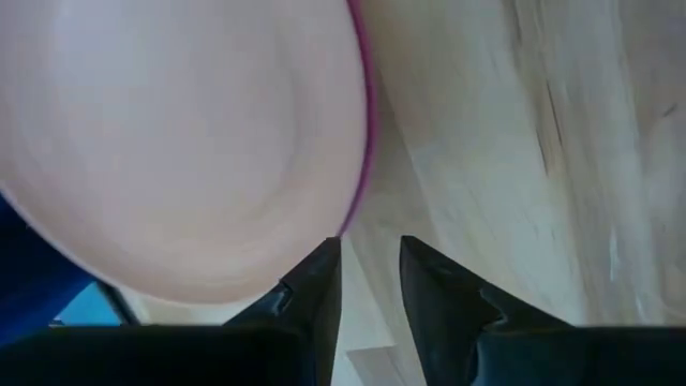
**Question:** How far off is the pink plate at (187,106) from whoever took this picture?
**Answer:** 16.6 centimeters.

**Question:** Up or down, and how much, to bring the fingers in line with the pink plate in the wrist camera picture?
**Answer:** Shift 3.6 centimeters up to line up.

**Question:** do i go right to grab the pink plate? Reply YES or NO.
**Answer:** NO

